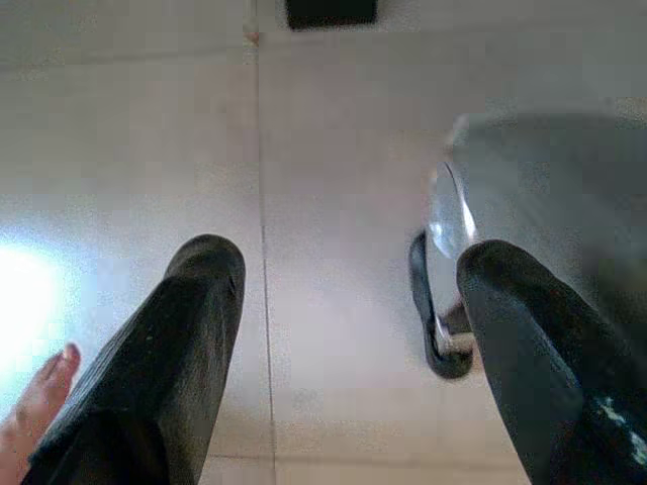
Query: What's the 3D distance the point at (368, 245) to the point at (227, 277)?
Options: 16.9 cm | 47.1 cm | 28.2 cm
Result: 47.1 cm
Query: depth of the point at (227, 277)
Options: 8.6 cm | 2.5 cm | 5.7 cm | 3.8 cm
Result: 8.6 cm
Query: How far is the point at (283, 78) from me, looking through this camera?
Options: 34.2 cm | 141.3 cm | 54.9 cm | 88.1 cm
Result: 54.9 cm
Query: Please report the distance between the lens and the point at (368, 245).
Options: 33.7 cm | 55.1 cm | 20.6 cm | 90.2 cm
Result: 55.1 cm
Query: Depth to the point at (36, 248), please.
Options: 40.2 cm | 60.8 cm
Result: 60.8 cm
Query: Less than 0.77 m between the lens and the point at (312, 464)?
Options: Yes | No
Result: Yes
